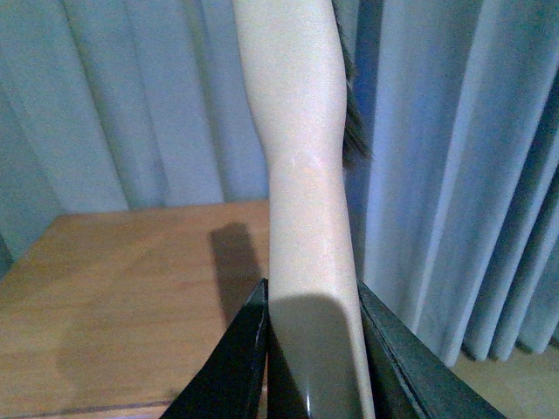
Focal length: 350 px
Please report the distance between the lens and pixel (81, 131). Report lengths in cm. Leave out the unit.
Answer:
61.3
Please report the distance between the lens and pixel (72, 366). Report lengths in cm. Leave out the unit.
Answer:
41.2
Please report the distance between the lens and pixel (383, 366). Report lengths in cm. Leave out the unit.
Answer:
7.3
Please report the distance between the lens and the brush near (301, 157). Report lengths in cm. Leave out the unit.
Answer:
10.0
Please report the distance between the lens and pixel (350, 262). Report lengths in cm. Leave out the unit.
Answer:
9.1
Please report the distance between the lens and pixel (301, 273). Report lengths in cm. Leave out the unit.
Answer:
8.6
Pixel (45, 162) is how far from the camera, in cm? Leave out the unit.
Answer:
63.8
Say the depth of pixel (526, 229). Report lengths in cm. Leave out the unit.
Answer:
66.8
